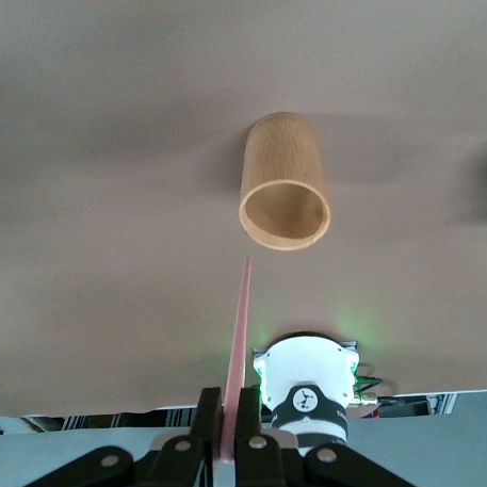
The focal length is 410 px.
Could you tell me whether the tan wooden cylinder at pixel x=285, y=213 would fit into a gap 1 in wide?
no

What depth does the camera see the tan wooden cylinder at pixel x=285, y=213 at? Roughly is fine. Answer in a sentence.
The estimated depth of the tan wooden cylinder at pixel x=285, y=213 from the camera is 17 in.

